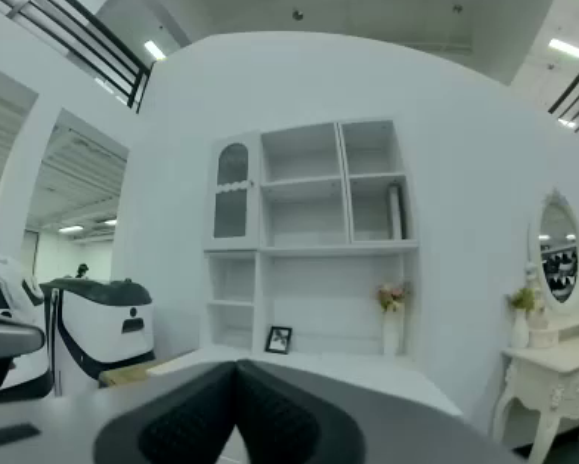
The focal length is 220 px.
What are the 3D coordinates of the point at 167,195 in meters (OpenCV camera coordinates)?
(-0.913, -0.294, 1.522)

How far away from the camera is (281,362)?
2.966 ft

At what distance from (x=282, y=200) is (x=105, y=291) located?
109.2cm

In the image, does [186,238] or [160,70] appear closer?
[186,238]

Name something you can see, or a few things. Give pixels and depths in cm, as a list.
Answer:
- arched door (232, 188): 111.6 cm

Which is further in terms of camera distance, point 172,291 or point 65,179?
point 65,179

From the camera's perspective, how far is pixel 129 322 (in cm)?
92.1

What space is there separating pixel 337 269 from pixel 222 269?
2.073 ft

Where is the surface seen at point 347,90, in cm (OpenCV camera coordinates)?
(43.0, -95.7, 143.5)

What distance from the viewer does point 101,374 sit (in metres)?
0.607

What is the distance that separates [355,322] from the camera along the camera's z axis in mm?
1096

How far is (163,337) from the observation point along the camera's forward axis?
1.266 m

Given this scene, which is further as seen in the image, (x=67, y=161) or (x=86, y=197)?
(x=86, y=197)

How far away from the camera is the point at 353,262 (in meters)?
1.173

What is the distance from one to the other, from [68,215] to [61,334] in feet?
15.591

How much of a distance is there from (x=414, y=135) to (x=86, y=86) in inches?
98.92

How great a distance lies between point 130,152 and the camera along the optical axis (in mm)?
1777

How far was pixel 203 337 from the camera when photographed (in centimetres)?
100.3
